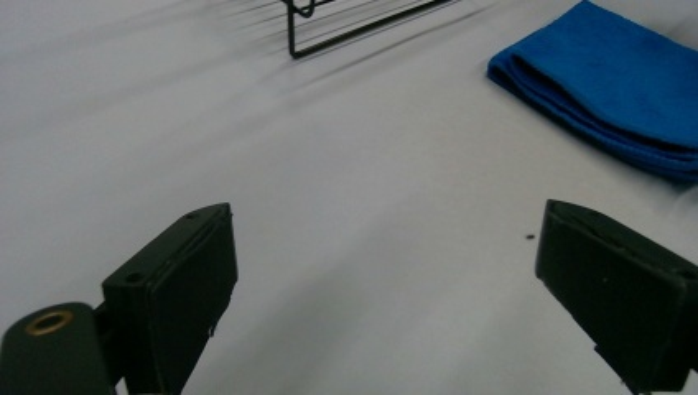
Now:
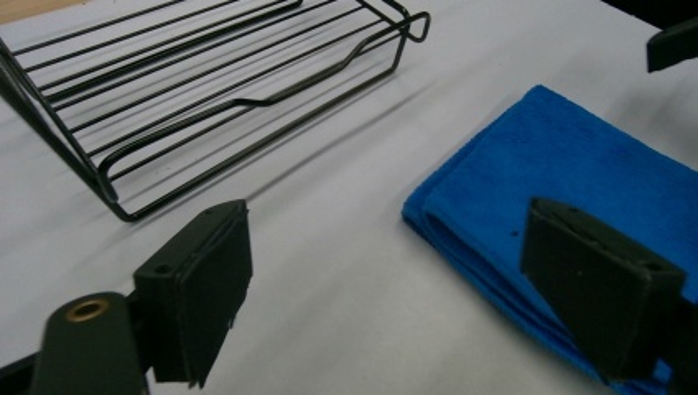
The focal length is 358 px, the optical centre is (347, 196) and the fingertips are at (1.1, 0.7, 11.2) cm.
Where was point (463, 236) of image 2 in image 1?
[539, 72]
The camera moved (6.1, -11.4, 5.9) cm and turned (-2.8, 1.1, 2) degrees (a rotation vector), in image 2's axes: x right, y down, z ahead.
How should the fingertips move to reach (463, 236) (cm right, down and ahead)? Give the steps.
Match in image 1: (539, 72)
Lens distortion: small
With the camera's turn undone = (539, 72) rotated by (2.8, -1.1, -2) degrees = (529, 47)
Parallax in y = 47 - 236 = -189 px
Pixels from centre = 47 - 196 = -149 px
Depth = (focal length * move down - pixels from centre * move ahead) / parallax = (358 * (-11.4) - (-149) * 5.9) / (-189) = (-4081.2 - (-879.1)) / (-189) = -3202.1 / (-189) = 16.9 cm
Right of the camera = (x - centre x) * depth / focal length = (463 - 347) * 16.9 / 358 = 5.5 cm
Down from the camera = (y - centre y) * depth / focal length = (236 - 196) * 16.9 / 358 = 1.9 cm
Offset = (right, down, depth) - fingertips = (5.5, 1.9, 16.9) - (1.1, 0.7, 11.2) = (4.4, 1.2, 5.7) cm
Would the fingertips close on that exact spot? no
